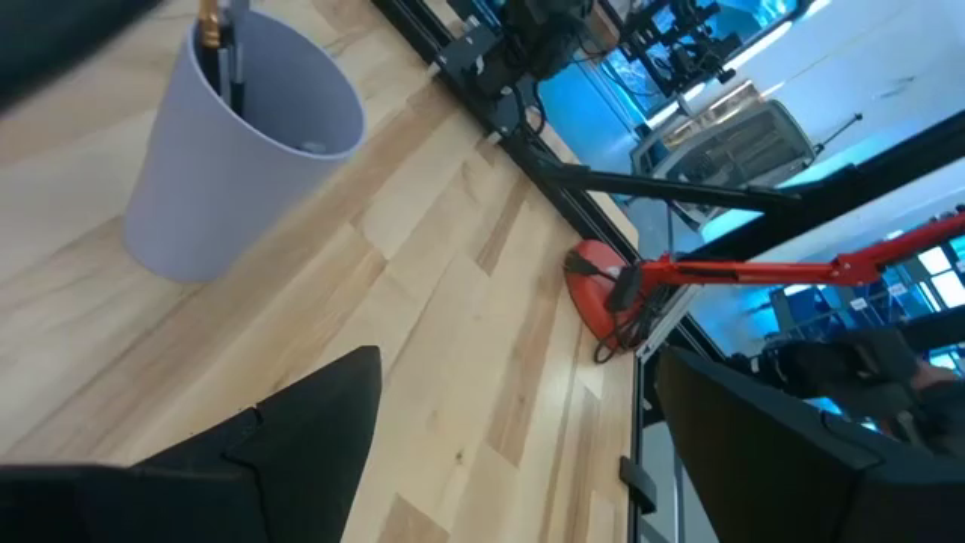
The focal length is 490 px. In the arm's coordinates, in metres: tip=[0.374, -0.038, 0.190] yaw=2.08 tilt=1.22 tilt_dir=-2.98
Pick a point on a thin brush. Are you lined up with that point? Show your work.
Thin brush: pixel (226, 38)
Spot straight below the gripper: (204, 535)
Error right in the image ≈ -0.093 m (measured parallel to the ground, though from here the point appears right of the landing spot)
Error up in the image ≈ 0.146 m
Image right, in the arm's axes = (cos(yaw), sin(yaw)) = (cos(2.08), sin(2.08)) = (-0.487, 0.873)
Image up, in the arm's axes = (-sin(yaw), cos(yaw)) = (-0.873, -0.487)
Move = error right × image right + error up × image up = -0.093 × (-0.487, 0.873) + 0.146 × (-0.873, -0.487) = (-0.082, -0.152) m
New position = tip + move = (0.374, -0.038) + (-0.082, -0.152) = (0.292, -0.190) m
Distance to move = √((-0.082)² + (-0.152)²) = 0.173 m
Lined up (within 0.02 m)? 0.173 ≥ 0.02, so no
